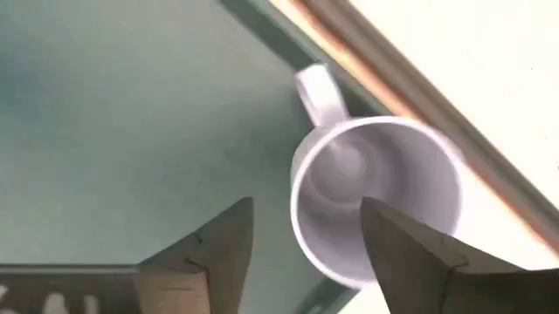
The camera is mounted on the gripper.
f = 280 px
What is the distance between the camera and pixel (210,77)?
0.231m
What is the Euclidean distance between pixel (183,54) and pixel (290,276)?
0.209m
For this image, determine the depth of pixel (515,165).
0.228m
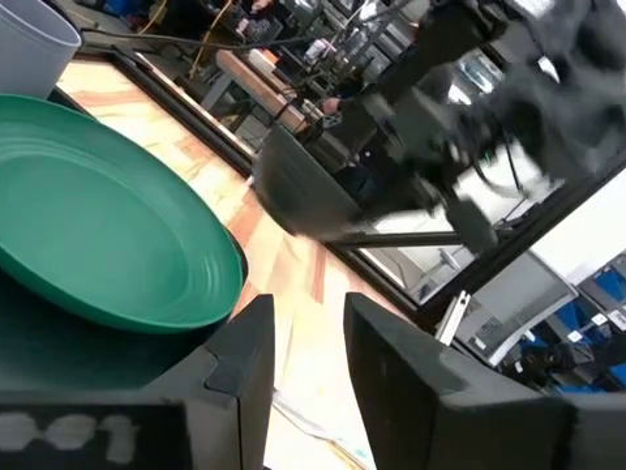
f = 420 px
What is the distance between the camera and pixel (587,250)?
3.717m
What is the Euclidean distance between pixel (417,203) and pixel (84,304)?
0.305m
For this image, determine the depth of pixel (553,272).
2.505m
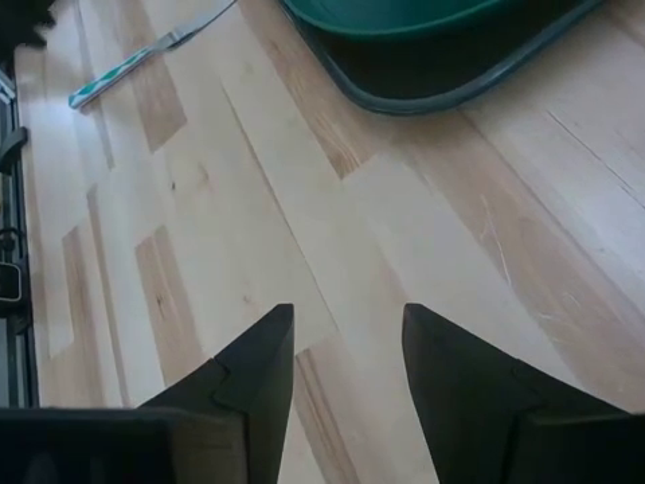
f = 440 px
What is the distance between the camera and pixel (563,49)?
0.227m
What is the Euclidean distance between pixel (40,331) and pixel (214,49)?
0.301m
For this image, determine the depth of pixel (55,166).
0.464m
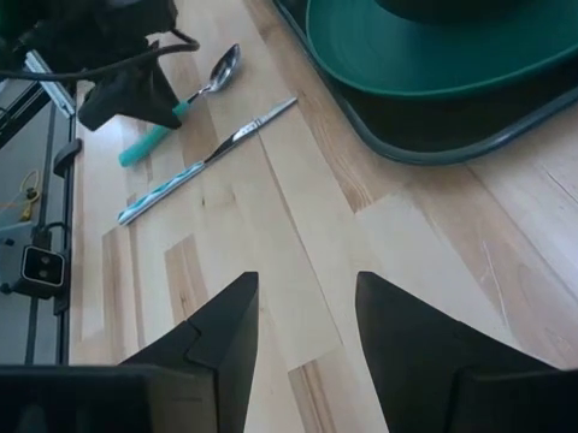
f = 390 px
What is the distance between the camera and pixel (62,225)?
0.490m
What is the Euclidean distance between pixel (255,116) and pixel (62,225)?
0.304m
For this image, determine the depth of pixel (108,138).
0.525m
